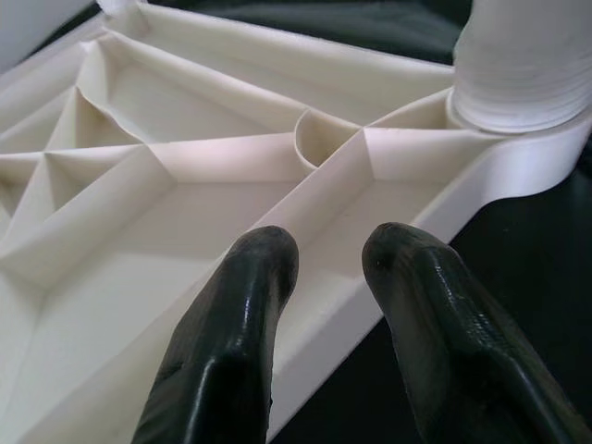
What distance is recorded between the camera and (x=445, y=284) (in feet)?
0.212

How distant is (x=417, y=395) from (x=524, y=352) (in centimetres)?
1.9

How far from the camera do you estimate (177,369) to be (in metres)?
0.060

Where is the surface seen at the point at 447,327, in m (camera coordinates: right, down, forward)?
(0.024, 0.017, 0.060)

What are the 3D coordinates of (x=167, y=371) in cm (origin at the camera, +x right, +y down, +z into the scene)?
(-2.1, 2.4, 6.2)

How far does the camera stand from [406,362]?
0.232 ft

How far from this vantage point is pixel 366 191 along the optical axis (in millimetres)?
161

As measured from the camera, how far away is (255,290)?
66 millimetres

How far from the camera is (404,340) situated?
7.2 centimetres

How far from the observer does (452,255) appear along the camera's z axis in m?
0.072

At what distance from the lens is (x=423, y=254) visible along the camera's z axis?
72 mm

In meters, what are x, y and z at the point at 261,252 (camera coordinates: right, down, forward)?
(-0.008, 0.006, 0.083)

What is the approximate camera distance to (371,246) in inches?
3.70
